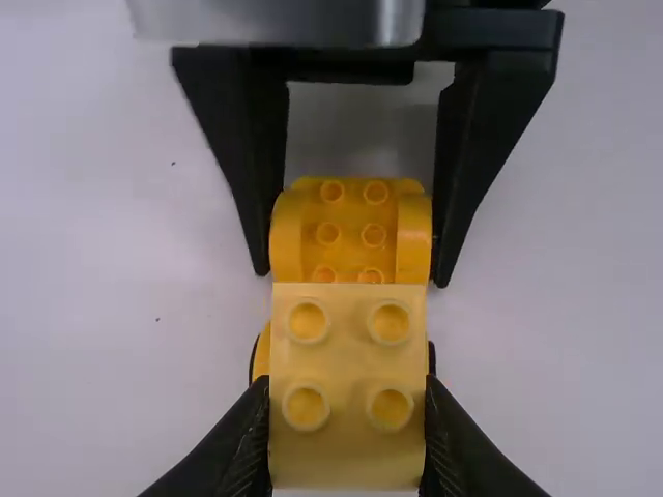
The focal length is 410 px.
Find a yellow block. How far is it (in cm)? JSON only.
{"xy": [348, 342], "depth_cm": 8.3}
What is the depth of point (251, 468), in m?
0.071
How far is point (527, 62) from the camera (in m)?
0.103
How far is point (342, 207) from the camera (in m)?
0.140
